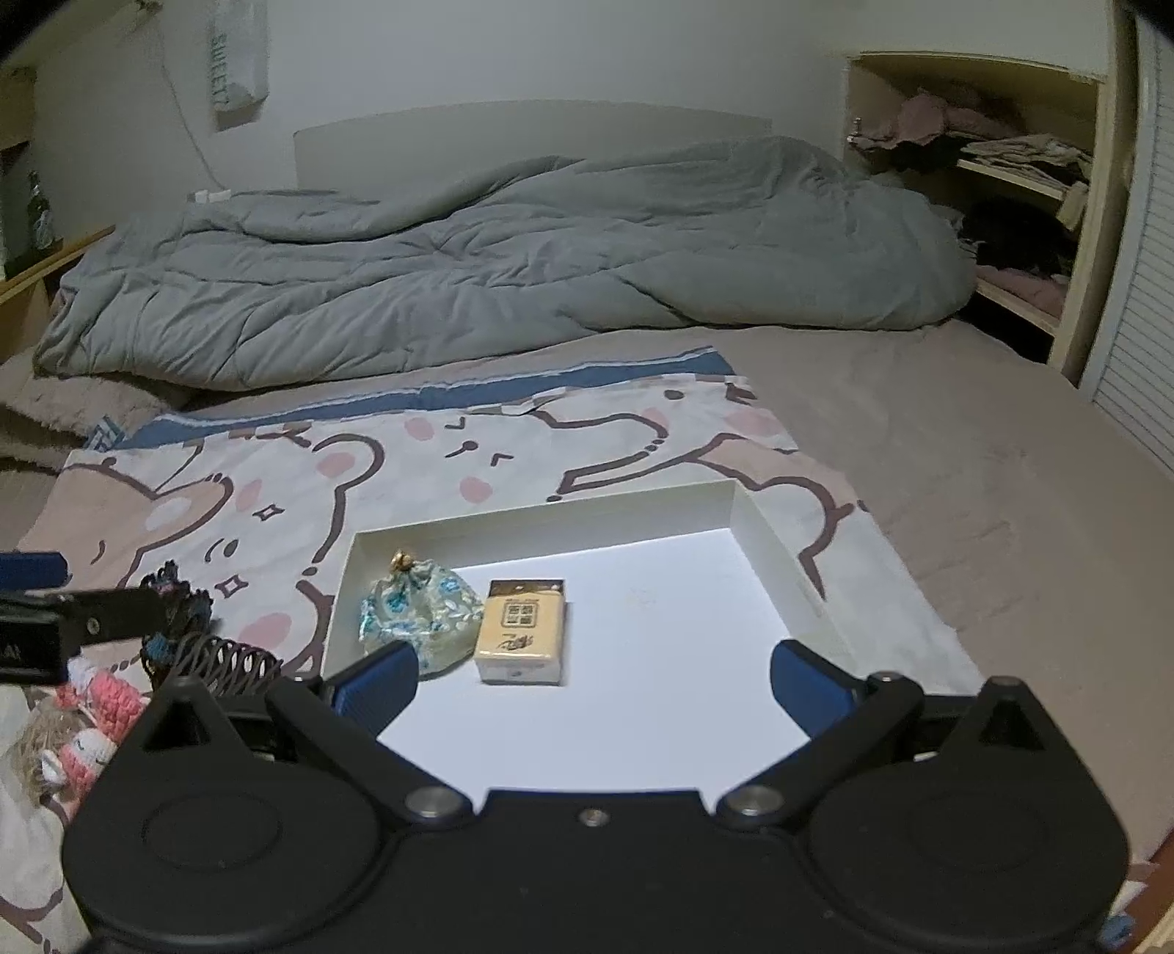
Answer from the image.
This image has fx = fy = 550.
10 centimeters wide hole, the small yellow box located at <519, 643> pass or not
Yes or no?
yes
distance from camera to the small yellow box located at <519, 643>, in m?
0.342 meters or so.
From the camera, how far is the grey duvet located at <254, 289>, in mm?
Looks like 724 millimeters.
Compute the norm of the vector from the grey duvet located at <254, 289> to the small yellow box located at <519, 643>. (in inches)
Somewhere around 31.2 inches.
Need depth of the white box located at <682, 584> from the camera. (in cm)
That's 42.0 centimeters.
